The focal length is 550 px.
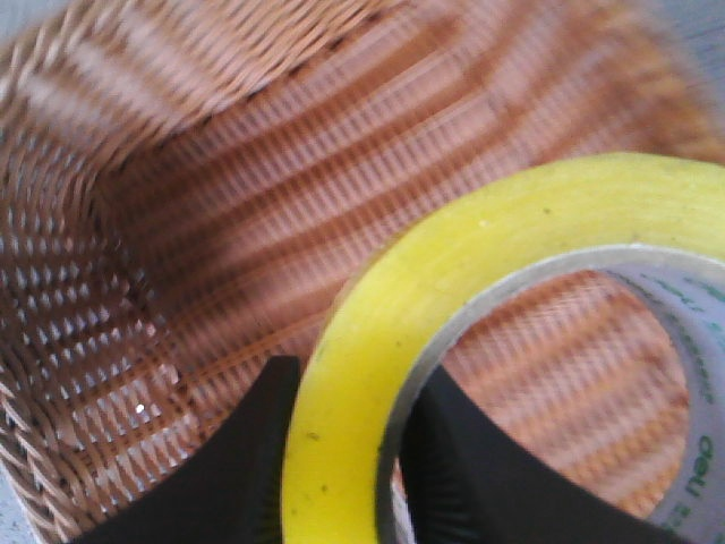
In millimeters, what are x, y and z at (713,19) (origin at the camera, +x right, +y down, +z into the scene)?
(147, -95, 234)

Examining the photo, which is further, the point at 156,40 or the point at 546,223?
the point at 156,40

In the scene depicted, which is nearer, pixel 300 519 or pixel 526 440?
pixel 300 519

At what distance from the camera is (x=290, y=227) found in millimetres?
232

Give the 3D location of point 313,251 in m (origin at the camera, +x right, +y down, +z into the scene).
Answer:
(-0.021, 0.002, 0.231)

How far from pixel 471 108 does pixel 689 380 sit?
13.5 centimetres

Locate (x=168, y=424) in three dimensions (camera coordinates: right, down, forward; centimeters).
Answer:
(-7.9, 7.2, 22.8)

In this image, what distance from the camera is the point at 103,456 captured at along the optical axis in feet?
0.664

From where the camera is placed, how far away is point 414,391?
0.085m

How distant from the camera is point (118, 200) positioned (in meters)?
0.240

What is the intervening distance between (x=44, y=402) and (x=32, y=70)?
0.115 meters

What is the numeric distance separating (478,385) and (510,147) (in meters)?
0.096

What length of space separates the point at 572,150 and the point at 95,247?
0.196 metres

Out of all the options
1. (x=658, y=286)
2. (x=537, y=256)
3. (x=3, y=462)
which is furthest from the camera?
(x=3, y=462)

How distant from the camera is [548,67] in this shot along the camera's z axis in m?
0.189

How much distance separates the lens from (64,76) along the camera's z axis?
0.199 meters

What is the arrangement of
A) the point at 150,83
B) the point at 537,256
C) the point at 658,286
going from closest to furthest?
1. the point at 537,256
2. the point at 658,286
3. the point at 150,83

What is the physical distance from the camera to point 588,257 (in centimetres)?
8.5

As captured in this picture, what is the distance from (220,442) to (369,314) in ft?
0.091

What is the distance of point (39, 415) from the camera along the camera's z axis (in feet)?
0.631

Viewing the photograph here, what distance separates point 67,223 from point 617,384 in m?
0.234

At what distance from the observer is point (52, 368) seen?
204mm

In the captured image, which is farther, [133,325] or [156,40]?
[133,325]
